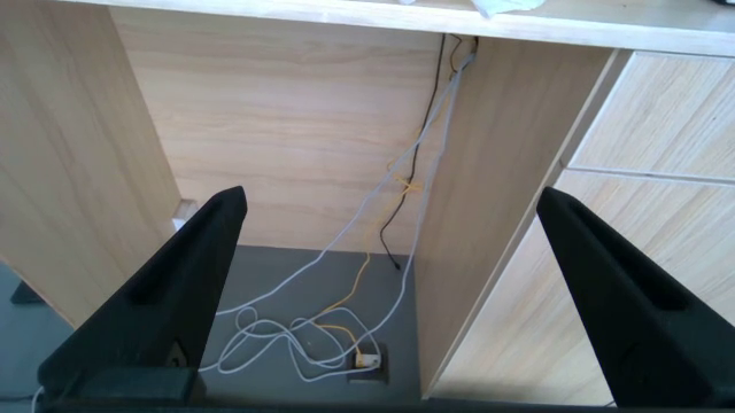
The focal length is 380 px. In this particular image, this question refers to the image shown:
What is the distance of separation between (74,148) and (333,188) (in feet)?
1.875

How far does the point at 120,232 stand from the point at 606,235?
95.0 centimetres

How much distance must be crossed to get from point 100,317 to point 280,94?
2.813ft

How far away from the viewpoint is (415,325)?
3.628 feet

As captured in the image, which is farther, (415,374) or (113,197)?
(415,374)

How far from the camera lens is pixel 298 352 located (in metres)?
1.042

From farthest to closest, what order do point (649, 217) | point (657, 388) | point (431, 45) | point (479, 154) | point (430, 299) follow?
point (430, 299), point (431, 45), point (479, 154), point (649, 217), point (657, 388)

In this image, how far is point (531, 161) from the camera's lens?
477 mm

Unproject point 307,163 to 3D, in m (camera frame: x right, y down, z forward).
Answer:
(-0.160, -0.133, 1.007)

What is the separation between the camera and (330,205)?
3.653 feet

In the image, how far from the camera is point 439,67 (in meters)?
0.803

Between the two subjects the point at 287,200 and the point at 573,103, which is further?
the point at 287,200

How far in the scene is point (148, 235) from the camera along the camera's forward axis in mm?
950

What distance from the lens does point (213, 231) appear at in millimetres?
104

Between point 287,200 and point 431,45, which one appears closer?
point 431,45

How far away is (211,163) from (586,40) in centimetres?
92.5

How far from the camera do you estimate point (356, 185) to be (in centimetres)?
105.1

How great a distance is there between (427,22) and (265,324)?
96.4cm

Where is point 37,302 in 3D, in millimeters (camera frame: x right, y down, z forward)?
(-932, 244, 1096)

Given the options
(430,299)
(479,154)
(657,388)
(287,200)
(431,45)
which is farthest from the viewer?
(287,200)

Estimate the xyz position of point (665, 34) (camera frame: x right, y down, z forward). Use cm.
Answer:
(22.4, -13.7, 29.6)

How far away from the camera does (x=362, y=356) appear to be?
1.039 m

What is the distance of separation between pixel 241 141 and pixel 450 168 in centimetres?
51.6
